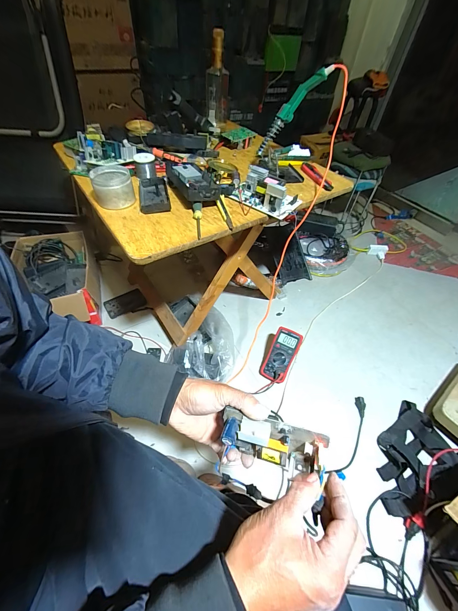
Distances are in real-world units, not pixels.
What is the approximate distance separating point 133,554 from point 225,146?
3.102 feet

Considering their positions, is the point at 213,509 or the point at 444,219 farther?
the point at 444,219

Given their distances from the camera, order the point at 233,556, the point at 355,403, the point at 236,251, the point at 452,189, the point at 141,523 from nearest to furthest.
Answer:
the point at 233,556 → the point at 141,523 → the point at 236,251 → the point at 355,403 → the point at 452,189

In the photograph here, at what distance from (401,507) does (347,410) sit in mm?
269

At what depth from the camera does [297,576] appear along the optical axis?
0.21 metres

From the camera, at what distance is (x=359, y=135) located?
126.4 cm

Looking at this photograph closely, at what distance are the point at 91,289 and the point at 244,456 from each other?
34.40 inches

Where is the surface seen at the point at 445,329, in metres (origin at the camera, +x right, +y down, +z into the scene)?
(0.902, 0.100, 1.079)

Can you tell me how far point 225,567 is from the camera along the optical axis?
22.4 cm

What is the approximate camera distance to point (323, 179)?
0.68m

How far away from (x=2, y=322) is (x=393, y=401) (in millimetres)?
1039

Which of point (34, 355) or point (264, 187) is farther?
point (264, 187)

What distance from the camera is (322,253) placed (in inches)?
52.98

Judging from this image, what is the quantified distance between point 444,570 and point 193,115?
131.7 cm

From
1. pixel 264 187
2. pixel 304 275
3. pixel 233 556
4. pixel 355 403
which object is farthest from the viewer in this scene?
pixel 304 275

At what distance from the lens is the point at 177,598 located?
0.21m

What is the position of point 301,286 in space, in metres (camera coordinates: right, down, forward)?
(0.337, -0.089, 1.213)

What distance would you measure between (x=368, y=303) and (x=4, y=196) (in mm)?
1555

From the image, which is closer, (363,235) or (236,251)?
(236,251)

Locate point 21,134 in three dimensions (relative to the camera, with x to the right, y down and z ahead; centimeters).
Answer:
(-71.4, -58.9, 89.4)

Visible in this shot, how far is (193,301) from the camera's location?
3.535 feet

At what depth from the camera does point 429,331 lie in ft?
3.53

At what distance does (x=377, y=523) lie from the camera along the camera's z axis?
2.192ft
